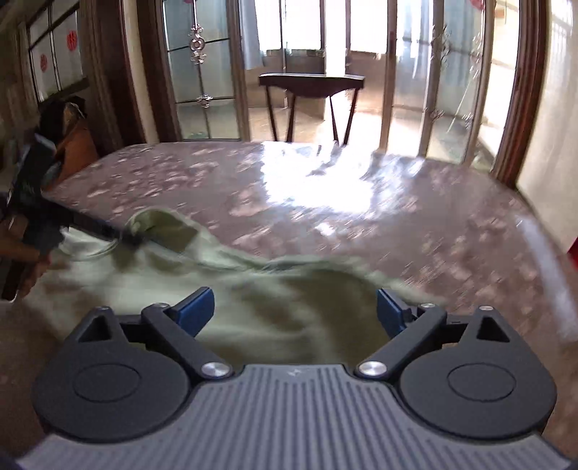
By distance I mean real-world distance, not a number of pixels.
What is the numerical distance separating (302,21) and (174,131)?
1.985 meters

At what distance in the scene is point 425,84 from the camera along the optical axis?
1732mm

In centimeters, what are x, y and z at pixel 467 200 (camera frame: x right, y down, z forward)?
(31.4, -5.4, 41.3)

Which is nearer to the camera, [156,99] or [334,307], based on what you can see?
[334,307]

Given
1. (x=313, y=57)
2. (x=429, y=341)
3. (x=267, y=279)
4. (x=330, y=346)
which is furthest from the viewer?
(x=313, y=57)

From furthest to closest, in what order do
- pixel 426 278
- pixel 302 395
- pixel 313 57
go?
pixel 313 57 → pixel 426 278 → pixel 302 395

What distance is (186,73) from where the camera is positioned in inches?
83.00

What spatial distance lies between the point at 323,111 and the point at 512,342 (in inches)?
132.28

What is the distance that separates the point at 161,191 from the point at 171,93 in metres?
2.352

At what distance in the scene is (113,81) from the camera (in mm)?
1860

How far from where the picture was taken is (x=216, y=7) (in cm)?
167.3

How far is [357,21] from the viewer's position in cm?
233.2

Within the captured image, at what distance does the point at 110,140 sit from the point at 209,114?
1.113 m

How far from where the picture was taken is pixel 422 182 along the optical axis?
457 mm

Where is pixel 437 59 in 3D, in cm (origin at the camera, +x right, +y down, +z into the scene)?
(108.6, -129.7, 152.5)

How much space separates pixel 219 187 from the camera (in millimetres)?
457

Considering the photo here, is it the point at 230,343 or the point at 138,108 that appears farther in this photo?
the point at 138,108

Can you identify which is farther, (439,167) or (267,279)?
(439,167)

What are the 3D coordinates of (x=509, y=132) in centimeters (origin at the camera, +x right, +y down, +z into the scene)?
(177.1, -80.3, 157.6)

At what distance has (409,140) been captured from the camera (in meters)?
2.072

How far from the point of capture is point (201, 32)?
183.9cm

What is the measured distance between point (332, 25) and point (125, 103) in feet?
7.875

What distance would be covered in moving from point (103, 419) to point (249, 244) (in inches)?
12.26
